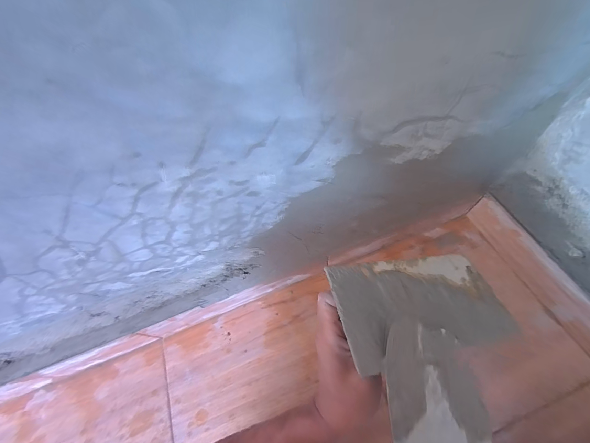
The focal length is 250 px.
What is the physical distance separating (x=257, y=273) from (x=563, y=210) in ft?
1.772

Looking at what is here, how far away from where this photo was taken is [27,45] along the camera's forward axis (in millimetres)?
121

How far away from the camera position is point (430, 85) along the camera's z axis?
233 mm

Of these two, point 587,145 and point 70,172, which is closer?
point 70,172

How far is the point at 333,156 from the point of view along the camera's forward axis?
26.8 centimetres

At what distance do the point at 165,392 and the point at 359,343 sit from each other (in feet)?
1.623

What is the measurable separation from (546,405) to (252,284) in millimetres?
565

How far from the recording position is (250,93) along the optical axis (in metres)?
0.173

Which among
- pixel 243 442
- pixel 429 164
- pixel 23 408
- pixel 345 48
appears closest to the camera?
pixel 345 48

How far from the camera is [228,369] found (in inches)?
20.13

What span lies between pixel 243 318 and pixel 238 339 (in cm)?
4.3

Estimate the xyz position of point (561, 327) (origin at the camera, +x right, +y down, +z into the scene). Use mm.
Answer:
(519, 207, 488)

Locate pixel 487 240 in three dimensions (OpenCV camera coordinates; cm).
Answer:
(45.4, 4.4, 58.9)

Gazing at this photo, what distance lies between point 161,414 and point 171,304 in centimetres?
24.0

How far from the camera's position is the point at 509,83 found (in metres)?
0.267

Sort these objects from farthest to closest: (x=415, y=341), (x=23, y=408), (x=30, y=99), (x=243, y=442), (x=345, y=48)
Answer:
(x=23, y=408) > (x=243, y=442) > (x=415, y=341) > (x=345, y=48) > (x=30, y=99)

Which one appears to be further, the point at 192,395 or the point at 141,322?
the point at 192,395

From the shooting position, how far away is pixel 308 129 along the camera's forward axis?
224 millimetres

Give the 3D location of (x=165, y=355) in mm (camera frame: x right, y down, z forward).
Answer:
(-274, 283, 529)

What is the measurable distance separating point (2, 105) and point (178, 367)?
0.534 metres

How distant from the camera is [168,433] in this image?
46.8 cm

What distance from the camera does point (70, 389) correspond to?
508 millimetres

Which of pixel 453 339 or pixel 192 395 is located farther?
pixel 192 395
